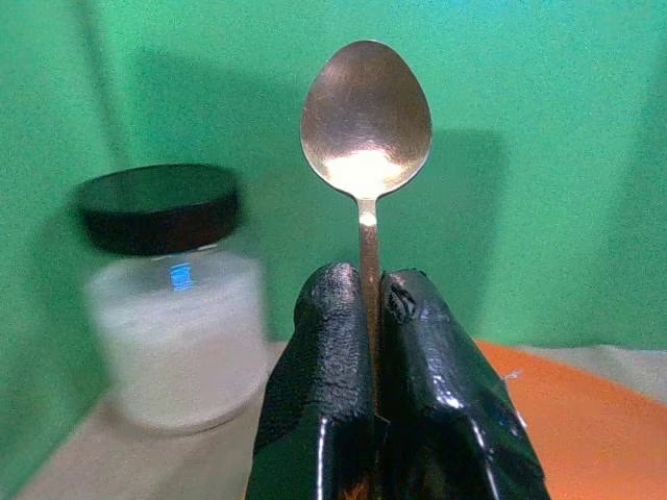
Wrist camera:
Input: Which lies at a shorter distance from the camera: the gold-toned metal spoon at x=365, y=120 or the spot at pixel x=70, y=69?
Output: When the gold-toned metal spoon at x=365, y=120 and the spot at pixel x=70, y=69 are compared by distance to the camera, the closer is the gold-toned metal spoon at x=365, y=120.
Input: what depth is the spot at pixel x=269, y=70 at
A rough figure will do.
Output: The distance between the camera and the spot at pixel x=269, y=70 comes out to 27 centimeters.
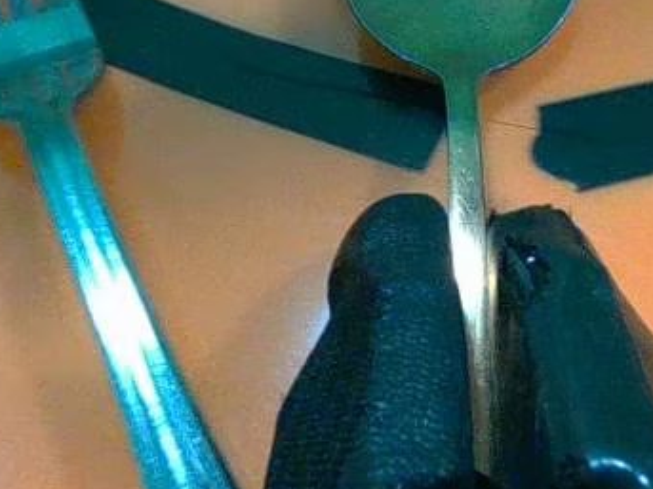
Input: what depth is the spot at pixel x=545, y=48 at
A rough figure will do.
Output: The distance between the camera and the spot at pixel x=545, y=48 comes out to 12 centimeters.
